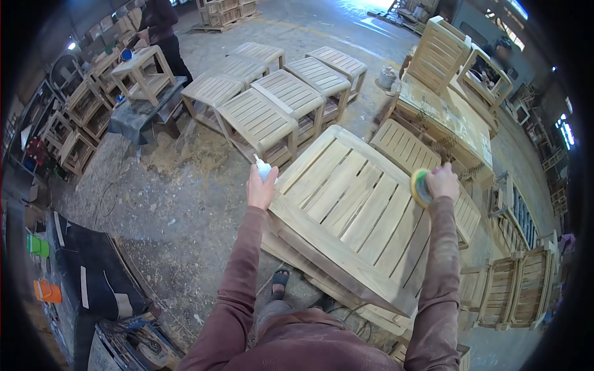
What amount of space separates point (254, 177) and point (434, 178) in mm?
416

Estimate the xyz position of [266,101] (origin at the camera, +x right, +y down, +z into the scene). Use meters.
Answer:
(-0.160, -0.563, 1.147)

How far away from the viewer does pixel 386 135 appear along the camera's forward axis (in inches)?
41.66

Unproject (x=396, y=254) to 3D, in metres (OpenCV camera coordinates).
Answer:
(0.244, 0.155, 0.371)

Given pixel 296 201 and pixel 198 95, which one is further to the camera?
pixel 198 95

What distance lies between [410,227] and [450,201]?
12.9 cm

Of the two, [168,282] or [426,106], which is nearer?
[426,106]

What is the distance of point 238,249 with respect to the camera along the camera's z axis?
34.1cm

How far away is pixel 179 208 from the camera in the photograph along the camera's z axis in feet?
4.396

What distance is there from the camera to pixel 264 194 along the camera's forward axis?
1.298ft

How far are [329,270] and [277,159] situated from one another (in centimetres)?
92.5

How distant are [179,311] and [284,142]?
1569 millimetres

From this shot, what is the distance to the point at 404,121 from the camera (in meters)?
1.597

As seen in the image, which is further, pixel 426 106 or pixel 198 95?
pixel 198 95

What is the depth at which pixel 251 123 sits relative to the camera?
1075 mm

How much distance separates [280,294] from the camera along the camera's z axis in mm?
1049

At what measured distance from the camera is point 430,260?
0.273 meters

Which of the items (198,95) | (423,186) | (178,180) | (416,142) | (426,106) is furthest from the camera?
(178,180)

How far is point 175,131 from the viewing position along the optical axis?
1589 millimetres

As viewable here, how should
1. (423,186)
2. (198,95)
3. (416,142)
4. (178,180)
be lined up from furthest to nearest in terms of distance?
(178,180) > (198,95) > (416,142) > (423,186)

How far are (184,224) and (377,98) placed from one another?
2.241 meters

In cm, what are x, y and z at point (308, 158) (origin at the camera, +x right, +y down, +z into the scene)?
(4.4, -7.2, 46.5)

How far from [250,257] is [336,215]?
0.664ft
